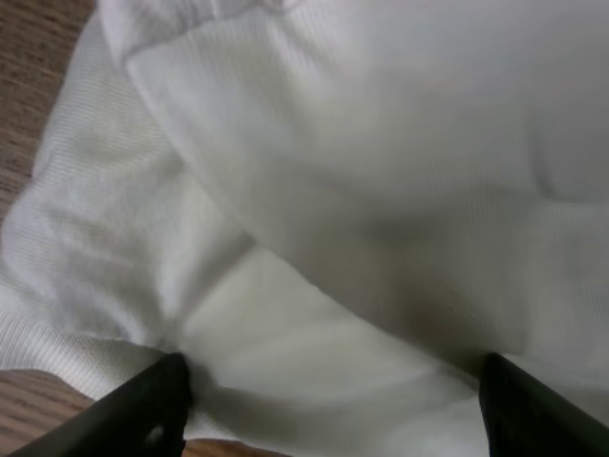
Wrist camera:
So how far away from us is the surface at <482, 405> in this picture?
Approximately 92mm.
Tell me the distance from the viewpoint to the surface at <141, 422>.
It's 76mm away.
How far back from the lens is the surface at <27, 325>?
Its depth is about 95mm.
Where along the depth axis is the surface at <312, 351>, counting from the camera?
About 96mm from the camera.
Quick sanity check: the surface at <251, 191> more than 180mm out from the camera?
No
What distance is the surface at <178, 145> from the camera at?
82mm from the camera.
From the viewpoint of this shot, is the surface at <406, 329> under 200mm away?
Yes
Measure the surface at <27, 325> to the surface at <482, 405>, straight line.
My estimate is 104mm.
